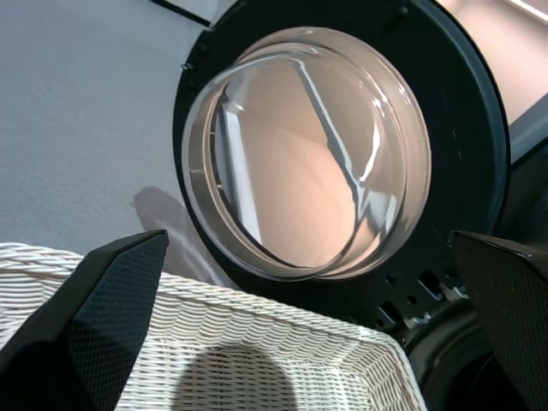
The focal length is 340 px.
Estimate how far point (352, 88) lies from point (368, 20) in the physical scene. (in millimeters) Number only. 59
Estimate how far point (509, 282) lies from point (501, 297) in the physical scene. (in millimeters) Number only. 6
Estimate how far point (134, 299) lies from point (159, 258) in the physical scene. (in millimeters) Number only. 17
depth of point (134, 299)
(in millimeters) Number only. 88
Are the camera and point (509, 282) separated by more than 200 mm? no
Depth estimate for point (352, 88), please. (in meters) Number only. 0.309
